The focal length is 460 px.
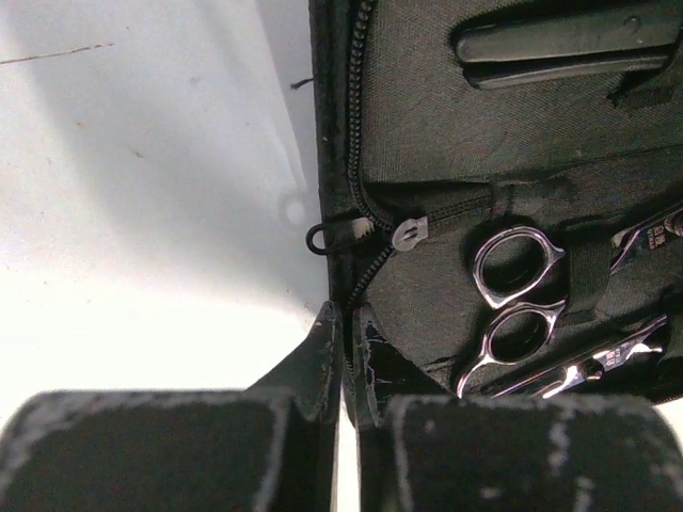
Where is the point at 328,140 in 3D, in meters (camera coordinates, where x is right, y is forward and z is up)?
(-0.003, 0.125, 0.031)

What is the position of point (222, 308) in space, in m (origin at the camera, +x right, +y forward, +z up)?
(-0.038, 0.147, -0.017)

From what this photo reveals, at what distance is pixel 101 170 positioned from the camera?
0.404 ft

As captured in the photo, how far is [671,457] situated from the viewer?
0.031m

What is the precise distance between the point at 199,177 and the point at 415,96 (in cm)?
6.3

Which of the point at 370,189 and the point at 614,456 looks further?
the point at 370,189

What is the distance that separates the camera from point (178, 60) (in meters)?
0.115

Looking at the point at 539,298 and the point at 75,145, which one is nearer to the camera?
the point at 75,145

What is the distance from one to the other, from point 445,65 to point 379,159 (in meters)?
0.030

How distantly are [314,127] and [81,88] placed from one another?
0.058 meters

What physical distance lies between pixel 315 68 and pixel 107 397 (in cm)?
10.3

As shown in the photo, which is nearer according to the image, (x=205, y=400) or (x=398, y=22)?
(x=205, y=400)

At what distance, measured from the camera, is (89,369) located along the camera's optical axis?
147 mm

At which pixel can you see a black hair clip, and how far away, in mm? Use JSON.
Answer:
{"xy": [568, 41], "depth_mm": 110}

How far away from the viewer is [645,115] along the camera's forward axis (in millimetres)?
135

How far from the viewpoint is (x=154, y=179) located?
0.415ft

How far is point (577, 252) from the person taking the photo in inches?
5.81

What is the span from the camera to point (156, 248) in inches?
5.30
